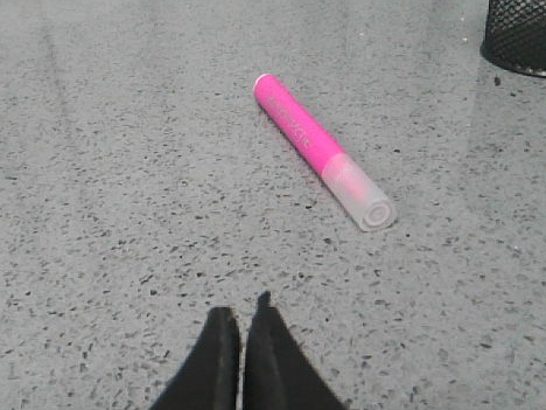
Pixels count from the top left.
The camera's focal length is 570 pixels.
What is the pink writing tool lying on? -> It is lying on a grey speckled surface that looks like stone.
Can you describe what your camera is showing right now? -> I see a grey speckled surface with a bright pink pen or marker lying diagonally on it, its cap clear and whitish. Part of a black mesh object shows in the top right corner, and my dark gripper tips are at the bottom.
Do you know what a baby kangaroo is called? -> A baby kangaroo is called a joey.
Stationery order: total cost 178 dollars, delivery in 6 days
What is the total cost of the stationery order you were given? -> The total cost is 178 dollars.
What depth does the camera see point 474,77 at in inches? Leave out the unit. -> 12.5
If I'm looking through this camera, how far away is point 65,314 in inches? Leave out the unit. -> 7.6
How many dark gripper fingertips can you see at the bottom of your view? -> I can see two dark fingertips.
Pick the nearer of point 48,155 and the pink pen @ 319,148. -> pink pen @ 319,148
